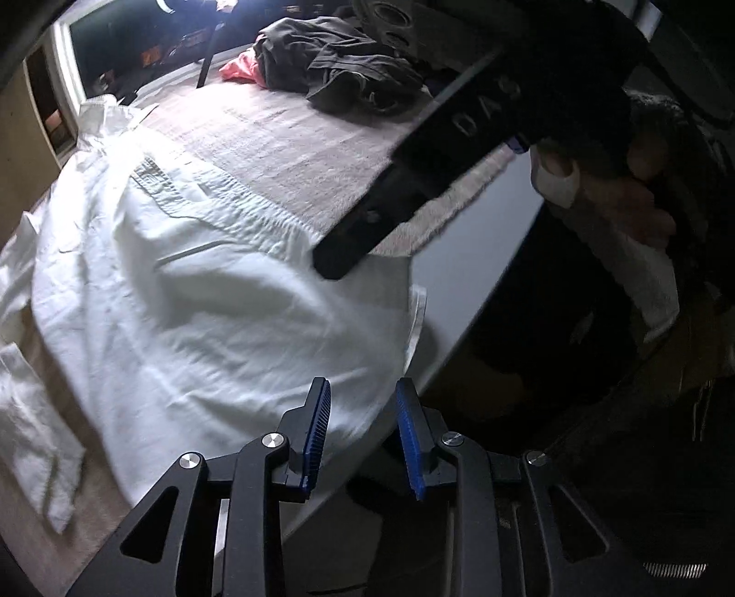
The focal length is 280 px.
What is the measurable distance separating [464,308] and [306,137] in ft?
0.782

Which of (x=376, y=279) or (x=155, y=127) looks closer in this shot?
(x=376, y=279)

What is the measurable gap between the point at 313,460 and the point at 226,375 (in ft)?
0.304

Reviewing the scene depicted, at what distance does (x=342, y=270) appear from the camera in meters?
0.112

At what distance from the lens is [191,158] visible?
9.31 inches

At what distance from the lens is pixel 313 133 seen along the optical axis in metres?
0.269

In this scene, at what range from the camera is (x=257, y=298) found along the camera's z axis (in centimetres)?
16.0

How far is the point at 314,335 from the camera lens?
0.507 feet

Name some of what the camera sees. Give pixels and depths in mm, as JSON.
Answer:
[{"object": "white bench", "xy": [477, 257], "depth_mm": 218}]

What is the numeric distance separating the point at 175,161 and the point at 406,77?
308mm

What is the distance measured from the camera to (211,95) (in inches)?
12.54

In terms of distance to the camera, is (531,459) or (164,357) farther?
(164,357)

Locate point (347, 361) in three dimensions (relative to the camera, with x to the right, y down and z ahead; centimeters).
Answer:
(-1.0, 3.0, 15.2)

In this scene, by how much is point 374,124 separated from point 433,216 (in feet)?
0.505

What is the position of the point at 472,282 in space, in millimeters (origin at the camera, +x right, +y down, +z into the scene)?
(83, -18, 208)

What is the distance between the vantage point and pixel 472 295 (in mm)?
203

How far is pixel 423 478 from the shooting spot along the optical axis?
6.5cm
